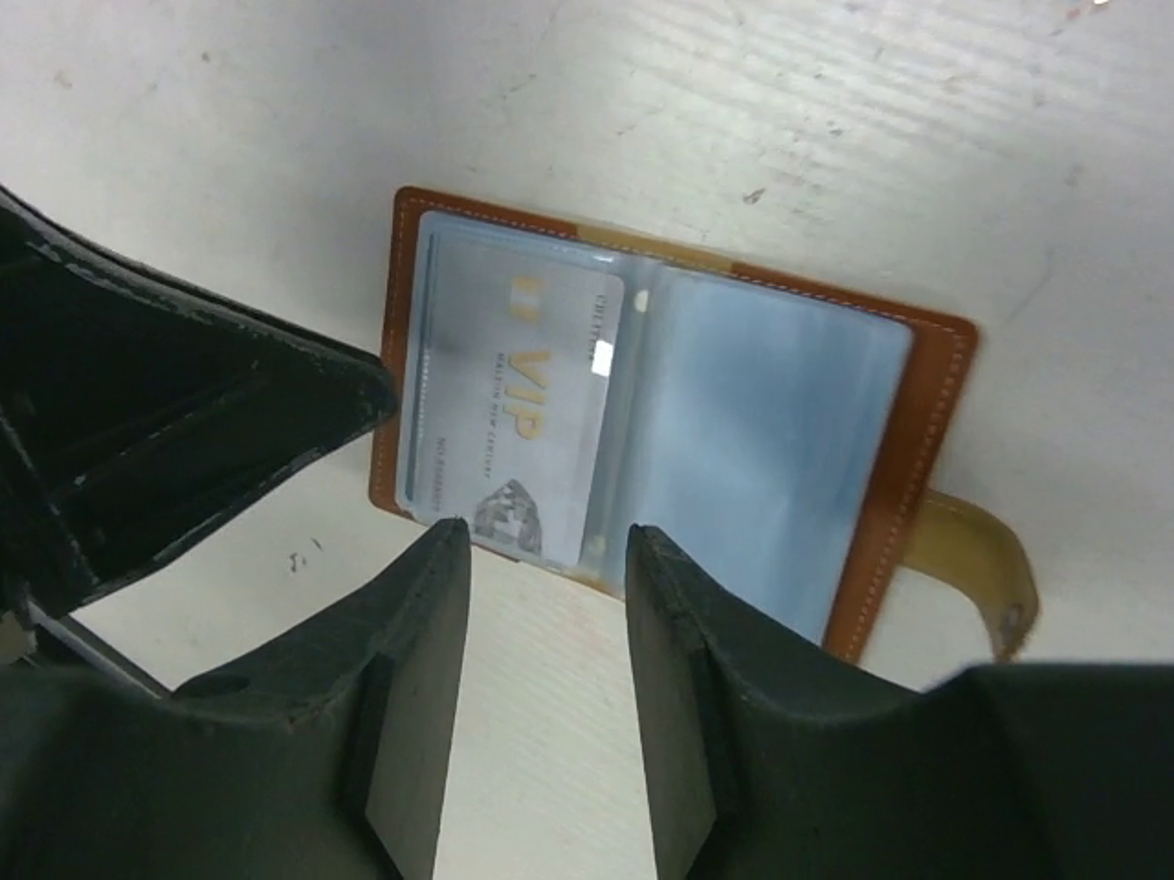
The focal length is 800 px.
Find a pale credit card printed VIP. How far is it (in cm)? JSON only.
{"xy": [520, 312], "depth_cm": 21.8}
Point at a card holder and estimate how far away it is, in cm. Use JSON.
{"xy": [661, 385], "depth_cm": 20.6}
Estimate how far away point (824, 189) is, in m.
0.18
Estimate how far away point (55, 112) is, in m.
0.29
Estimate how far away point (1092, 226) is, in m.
0.17
